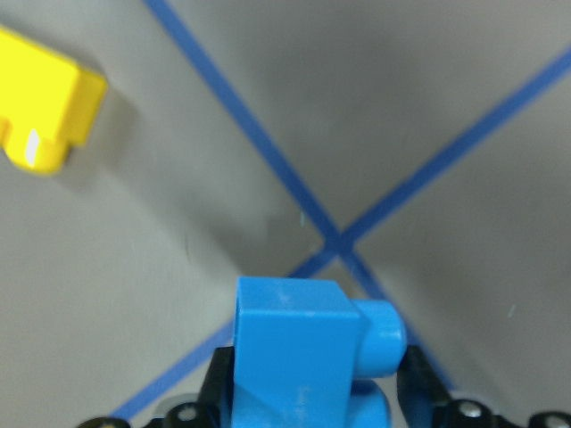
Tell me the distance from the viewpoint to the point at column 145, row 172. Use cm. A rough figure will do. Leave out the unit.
22
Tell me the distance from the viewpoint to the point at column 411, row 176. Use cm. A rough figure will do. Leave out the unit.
22
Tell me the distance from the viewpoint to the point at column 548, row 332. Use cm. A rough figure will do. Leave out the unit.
23
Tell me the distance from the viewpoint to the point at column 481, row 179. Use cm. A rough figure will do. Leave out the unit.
22
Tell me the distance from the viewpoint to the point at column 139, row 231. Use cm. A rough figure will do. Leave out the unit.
22
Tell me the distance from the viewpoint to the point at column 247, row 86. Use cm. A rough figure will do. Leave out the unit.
21
